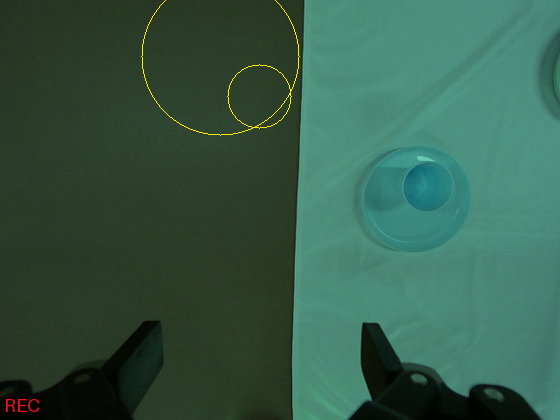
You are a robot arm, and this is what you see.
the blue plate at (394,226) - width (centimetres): 19.0
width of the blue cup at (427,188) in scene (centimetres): 8.2
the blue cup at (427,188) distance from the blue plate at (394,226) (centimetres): 8.6
